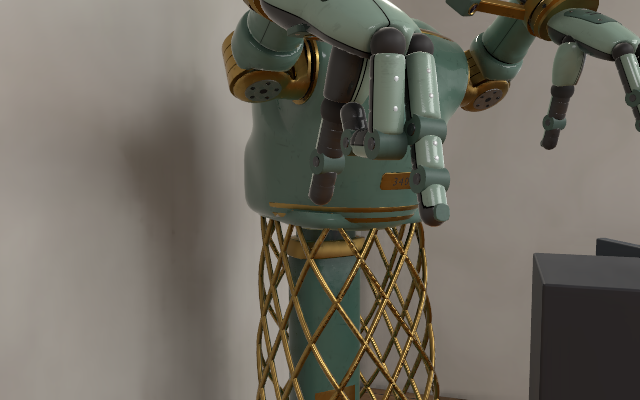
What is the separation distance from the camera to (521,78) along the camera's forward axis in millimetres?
2172

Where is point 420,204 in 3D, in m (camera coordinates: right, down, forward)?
(0.040, 0.002, 0.232)

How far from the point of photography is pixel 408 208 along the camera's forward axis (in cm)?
82.8

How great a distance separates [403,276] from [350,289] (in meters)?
1.43

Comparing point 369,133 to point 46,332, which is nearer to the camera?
point 369,133

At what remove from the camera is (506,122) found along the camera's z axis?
220.1 cm

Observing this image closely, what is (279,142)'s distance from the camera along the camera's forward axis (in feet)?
2.71

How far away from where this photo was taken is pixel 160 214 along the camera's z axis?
3.228 ft

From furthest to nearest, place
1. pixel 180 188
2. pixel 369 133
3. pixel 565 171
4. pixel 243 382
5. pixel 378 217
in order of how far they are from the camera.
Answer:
pixel 565 171
pixel 243 382
pixel 180 188
pixel 378 217
pixel 369 133

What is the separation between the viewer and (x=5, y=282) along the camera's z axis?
2.223ft

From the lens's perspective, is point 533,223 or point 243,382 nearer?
point 243,382

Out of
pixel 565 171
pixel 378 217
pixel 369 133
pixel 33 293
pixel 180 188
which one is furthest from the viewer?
pixel 565 171

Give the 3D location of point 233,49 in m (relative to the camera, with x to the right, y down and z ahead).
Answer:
(-0.104, -0.181, 0.693)

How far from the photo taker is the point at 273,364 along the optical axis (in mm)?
914

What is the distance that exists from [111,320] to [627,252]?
0.70 metres

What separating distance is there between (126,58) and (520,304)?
6.035 feet

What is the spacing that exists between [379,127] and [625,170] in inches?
84.64

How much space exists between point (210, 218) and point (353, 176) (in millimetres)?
467

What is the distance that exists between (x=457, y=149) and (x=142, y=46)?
5.164 ft

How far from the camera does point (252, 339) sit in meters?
1.37

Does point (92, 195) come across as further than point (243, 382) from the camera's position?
No

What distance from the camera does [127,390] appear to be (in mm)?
907

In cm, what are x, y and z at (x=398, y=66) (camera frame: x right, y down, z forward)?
(3.2, -5.5, 23.6)
